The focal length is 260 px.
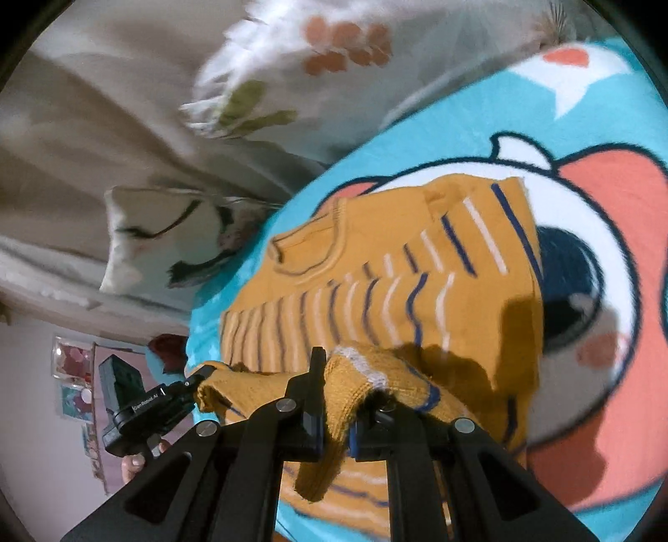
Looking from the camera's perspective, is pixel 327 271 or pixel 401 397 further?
pixel 327 271

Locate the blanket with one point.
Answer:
(606, 104)

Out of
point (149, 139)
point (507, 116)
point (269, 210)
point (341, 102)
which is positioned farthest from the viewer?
point (269, 210)

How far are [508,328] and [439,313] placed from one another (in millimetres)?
46

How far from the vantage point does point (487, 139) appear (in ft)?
0.522

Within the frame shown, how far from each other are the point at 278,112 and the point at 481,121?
198mm

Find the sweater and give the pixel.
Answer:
(376, 250)

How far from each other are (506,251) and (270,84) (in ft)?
0.782

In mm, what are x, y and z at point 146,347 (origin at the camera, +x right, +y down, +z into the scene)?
(-1132, 379, 1263)

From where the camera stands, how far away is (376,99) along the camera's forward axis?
0.671 ft

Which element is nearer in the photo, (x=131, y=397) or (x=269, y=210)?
(x=131, y=397)

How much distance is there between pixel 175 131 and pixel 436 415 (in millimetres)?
386

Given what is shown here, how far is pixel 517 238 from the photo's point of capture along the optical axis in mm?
121

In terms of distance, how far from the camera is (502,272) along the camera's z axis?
4.98 inches

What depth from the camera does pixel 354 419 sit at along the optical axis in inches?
2.92

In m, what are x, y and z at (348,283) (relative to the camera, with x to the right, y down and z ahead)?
(0.017, -0.003, 0.222)

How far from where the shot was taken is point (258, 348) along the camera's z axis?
0.967 ft

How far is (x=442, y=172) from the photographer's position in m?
0.190

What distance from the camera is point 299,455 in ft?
0.214
